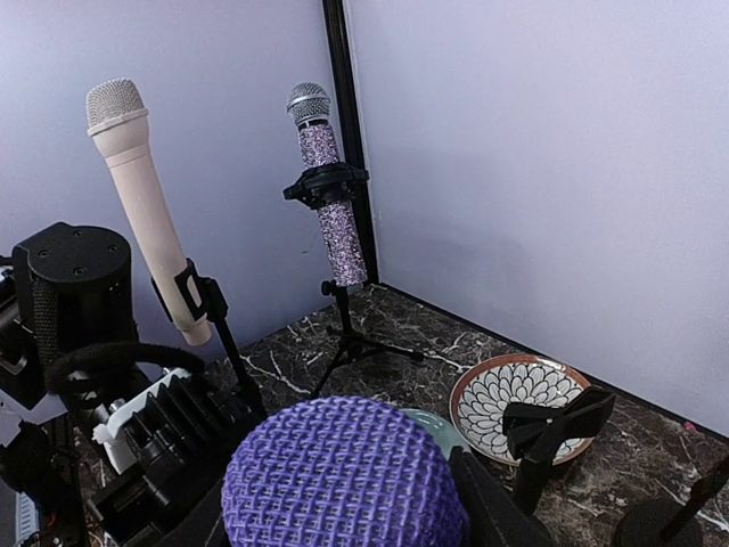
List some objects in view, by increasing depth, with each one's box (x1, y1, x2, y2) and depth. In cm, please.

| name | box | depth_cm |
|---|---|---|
| white microphone | [87, 79, 212, 345] | 22.5 |
| black microphone stand | [151, 259, 268, 419] | 35.3 |
| glittery purple microphone | [287, 83, 367, 287] | 40.2 |
| light green plate | [401, 408, 472, 459] | 45.4 |
| patterned ceramic plate | [450, 354, 591, 465] | 51.2 |
| black microphone stand | [310, 280, 424, 399] | 60.2 |

